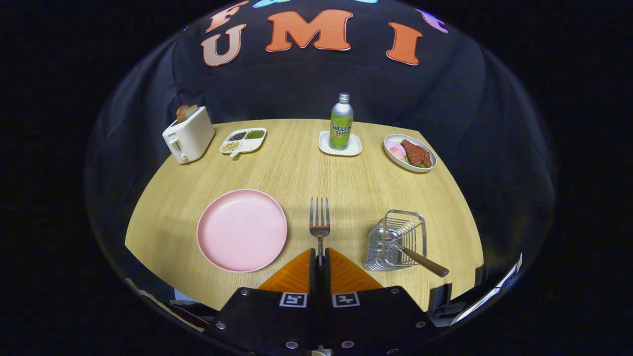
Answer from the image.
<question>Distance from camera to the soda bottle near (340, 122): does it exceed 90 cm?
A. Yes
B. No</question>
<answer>B. No</answer>
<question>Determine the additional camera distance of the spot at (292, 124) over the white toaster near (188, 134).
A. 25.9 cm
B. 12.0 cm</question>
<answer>A. 25.9 cm</answer>
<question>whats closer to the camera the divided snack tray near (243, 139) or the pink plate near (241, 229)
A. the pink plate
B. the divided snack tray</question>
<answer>A. the pink plate</answer>
